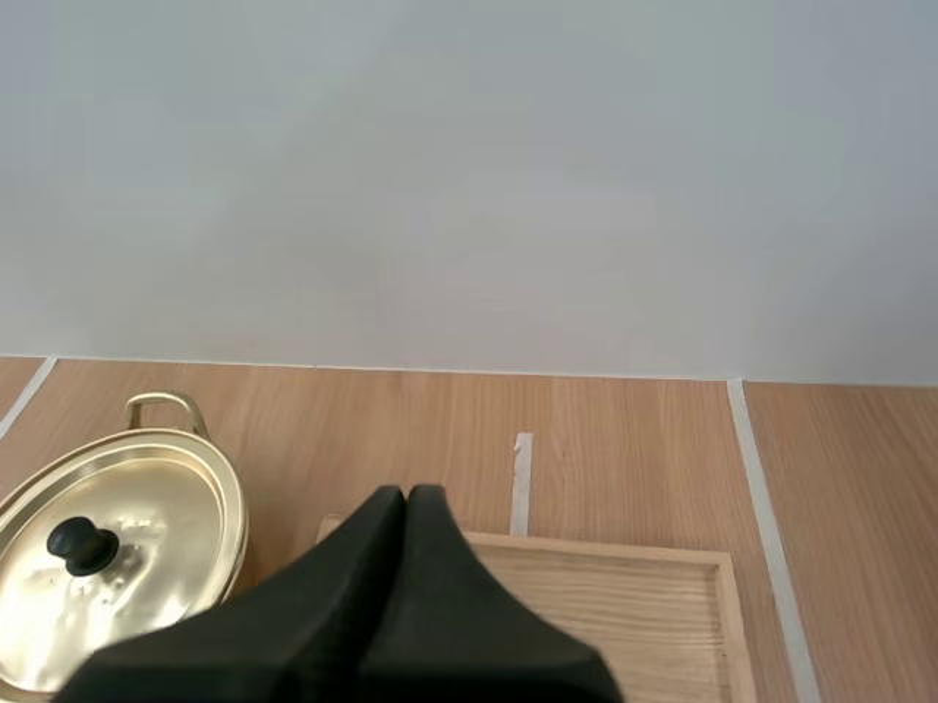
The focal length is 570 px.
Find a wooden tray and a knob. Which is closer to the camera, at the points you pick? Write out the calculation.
Wooden tray: at (655, 608), depth ~ 33.8 cm
Knob: at (85, 548), depth ~ 30.4 cm
Comparison: 30.4 < 33.8
Closer: knob
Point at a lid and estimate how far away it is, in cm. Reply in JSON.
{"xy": [125, 535], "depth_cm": 32.8}
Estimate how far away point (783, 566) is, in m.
0.36
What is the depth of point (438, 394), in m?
0.47
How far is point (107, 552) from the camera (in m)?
0.32
